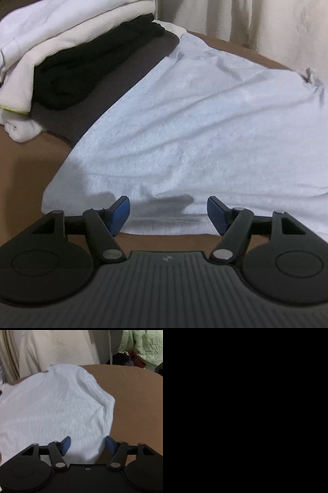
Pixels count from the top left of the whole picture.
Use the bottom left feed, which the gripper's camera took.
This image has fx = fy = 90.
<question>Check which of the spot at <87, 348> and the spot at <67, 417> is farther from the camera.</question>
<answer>the spot at <87, 348></answer>
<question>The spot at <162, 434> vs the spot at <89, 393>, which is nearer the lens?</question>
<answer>the spot at <162, 434></answer>
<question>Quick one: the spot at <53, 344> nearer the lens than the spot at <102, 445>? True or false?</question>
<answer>false</answer>
